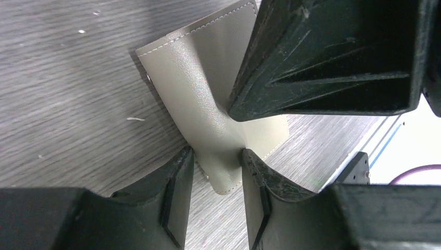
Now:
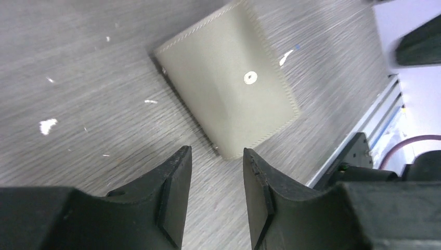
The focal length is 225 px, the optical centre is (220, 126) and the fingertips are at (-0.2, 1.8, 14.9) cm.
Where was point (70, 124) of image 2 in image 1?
[18, 151]
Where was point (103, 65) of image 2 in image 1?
[72, 70]
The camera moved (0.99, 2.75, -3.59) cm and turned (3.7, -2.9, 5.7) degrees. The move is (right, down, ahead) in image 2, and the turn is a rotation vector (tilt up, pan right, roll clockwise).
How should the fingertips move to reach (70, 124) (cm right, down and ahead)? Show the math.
Same point in image 1: (18, 151)
Lens distortion: small
With the camera's turn undone = (18, 151) rotated by (-3.7, 2.9, -5.7) degrees = (39, 183)
Parallax in y = 183 − 124 = 59 px
Pixels from centre = 183 − 126 = 57 px
Depth = (focal length × move down − pixels from centre × move ahead) ÷ parallax = (225 × 2.75 − 57 × (-3.59)) ÷ 59 = (618.75 − (-204.63)) ÷ 59 = 823.38 ÷ 59 = 14.0 cm
Right of the camera = (x − centre x) × depth ÷ focal length = (70 − 220) × 14.0 ÷ 225 = -9.3 cm
Down from the camera = (y − centre y) × depth ÷ focal length = (124 − 126) × 14.0 ÷ 225 = -0.1 cm
From the fingertips = (right, down, depth) − fingertips = (-9.3, -0.1, 14.0) − (-0.2, 1.8, 14.9) = (-9.1, -1.9, -0.9) cm
Between the fingers? no
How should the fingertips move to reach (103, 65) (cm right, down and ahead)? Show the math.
Same point in image 1: (72, 70)
Lens distortion: small
With the camera's turn undone = (72, 70) rotated by (-3.7, 2.9, -5.7) degrees = (86, 100)
Parallax in y = 100 − 65 = 35 px
Pixels from centre = 100 − 126 = -26 px
Depth = (focal length × move down − pixels from centre × move ahead) ÷ parallax = (225 × 2.75 − (-26) × (-3.59)) ÷ 35 = (618.75 − 93.34) ÷ 35 = 525.41 ÷ 35 = 15.0 cm
Right of the camera = (x − centre x) × depth ÷ focal length = (103 − 220) × 15.0 ÷ 225 = -7.8 cm
Down from the camera = (y − centre y) × depth ÷ focal length = (65 − 126) × 15.0 ÷ 225 = -4.1 cm
From the fingertips = (right, down, depth) − fingertips = (-7.8, -4.1, 15.0) − (-0.2, 1.8, 14.9) = (-7.6, -5.9, 0.1) cm
Between the fingers? no
